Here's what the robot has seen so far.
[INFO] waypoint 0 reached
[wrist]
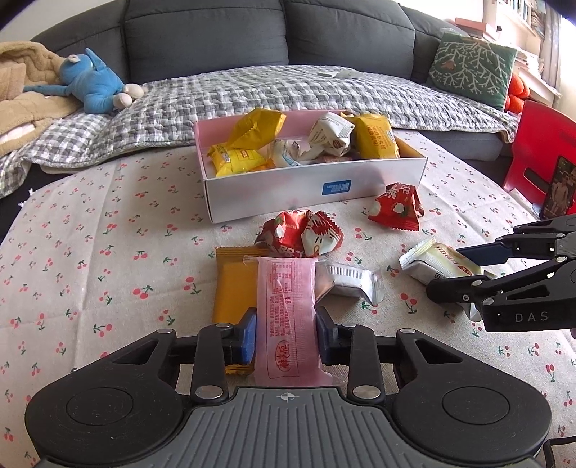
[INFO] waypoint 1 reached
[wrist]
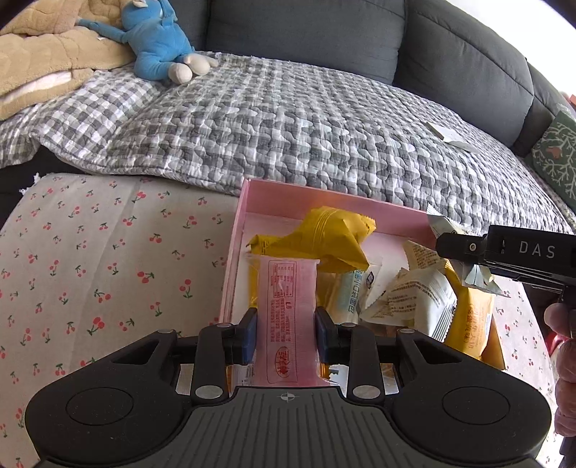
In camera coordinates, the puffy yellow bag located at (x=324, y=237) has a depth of 18.8 centimeters.
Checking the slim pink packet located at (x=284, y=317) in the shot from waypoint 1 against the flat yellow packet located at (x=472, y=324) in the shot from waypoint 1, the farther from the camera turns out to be the flat yellow packet.
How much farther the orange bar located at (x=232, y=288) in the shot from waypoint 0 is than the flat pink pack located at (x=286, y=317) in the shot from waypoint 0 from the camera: 5.3 centimeters.
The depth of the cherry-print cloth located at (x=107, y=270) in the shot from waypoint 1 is 21.2 centimeters.
